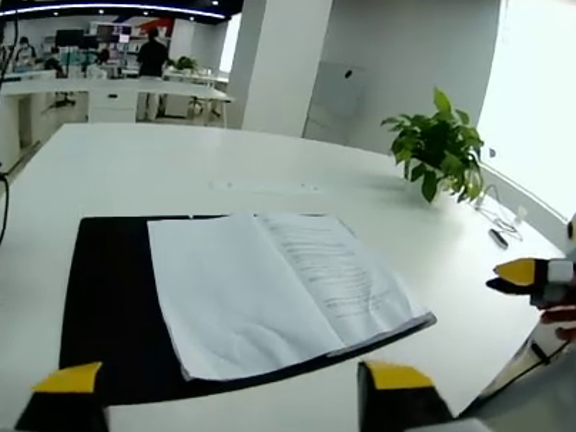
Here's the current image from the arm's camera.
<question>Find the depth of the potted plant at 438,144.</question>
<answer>Maybe 34.5 inches.</answer>
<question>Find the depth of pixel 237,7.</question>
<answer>Maybe 221.2 inches.</answer>
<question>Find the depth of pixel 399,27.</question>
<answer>Maybe 106.4 inches.</answer>
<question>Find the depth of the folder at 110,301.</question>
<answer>Maybe 11.1 inches.</answer>
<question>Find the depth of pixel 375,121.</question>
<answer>Maybe 121.2 inches.</answer>
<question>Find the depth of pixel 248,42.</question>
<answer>Maybe 106.0 inches.</answer>
